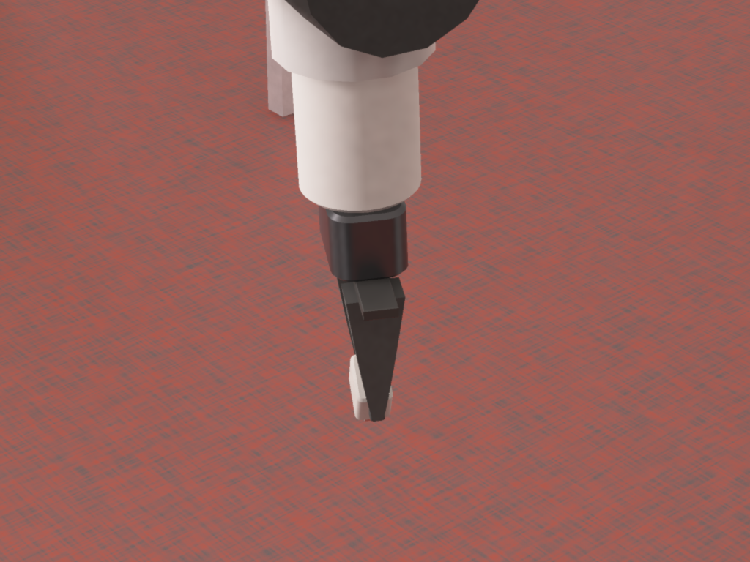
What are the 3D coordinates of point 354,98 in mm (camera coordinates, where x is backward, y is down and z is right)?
(-898, -87, -10)

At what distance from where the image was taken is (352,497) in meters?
2.436

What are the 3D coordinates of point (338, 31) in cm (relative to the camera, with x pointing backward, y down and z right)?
(-84.2, -11.1, -1.6)

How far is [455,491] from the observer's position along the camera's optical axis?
96.37 inches

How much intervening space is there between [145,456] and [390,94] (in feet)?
5.483

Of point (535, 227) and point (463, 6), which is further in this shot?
point (535, 227)

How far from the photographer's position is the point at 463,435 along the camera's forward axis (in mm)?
2556

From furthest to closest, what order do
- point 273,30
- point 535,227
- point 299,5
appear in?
point 535,227 → point 273,30 → point 299,5

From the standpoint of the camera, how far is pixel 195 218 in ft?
10.128

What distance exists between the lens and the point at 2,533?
236.8 centimetres

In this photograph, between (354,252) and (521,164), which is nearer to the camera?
(354,252)

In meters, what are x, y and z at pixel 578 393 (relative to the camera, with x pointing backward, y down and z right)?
(-2.646, 0.158, 0.285)

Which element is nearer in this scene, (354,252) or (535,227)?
(354,252)

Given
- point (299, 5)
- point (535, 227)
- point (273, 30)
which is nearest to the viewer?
point (299, 5)

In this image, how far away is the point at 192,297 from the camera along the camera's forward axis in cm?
286.9

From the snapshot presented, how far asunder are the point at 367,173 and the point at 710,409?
177.2 centimetres

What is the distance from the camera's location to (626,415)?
2600 millimetres

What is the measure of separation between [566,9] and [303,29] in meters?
3.054

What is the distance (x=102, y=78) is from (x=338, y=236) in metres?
2.698

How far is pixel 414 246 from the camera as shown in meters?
3.009

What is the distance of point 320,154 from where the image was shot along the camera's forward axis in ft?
3.020

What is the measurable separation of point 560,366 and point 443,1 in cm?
187.5

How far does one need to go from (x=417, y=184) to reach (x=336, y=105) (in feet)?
0.227
